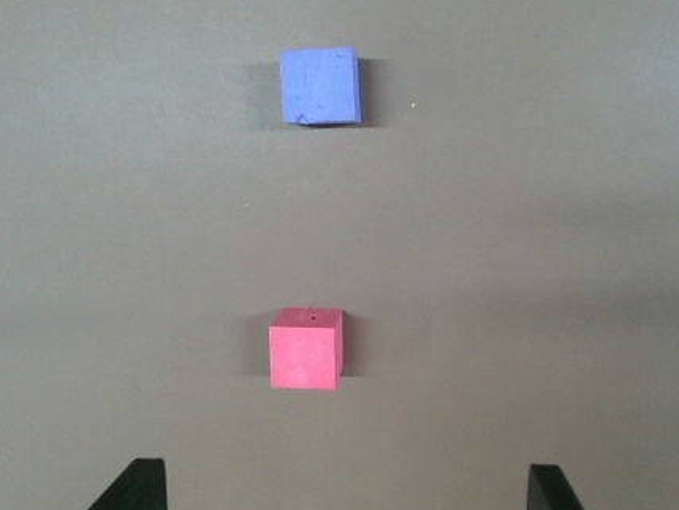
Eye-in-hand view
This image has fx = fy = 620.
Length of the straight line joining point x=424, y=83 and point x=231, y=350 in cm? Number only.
32.1
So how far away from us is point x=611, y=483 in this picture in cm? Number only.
60.5
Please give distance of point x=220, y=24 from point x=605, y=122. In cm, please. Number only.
36.1
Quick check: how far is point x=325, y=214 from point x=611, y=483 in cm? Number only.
40.1
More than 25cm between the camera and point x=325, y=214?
Yes.
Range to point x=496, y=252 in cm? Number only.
57.7
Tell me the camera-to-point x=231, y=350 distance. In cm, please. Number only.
62.5
